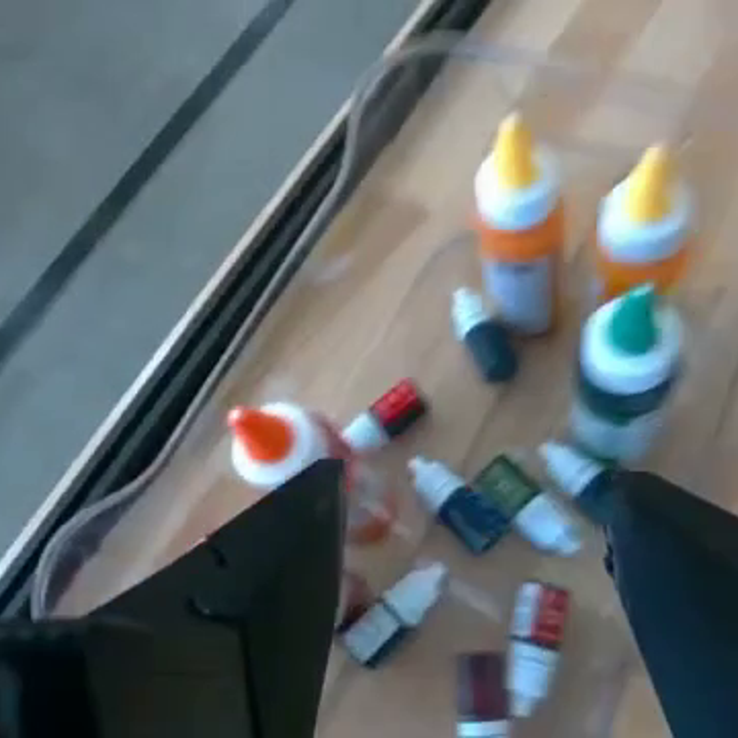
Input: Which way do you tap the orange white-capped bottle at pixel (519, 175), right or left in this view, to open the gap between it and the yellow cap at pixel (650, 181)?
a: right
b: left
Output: b
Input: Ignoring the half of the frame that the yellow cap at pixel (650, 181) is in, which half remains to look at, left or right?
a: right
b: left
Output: b
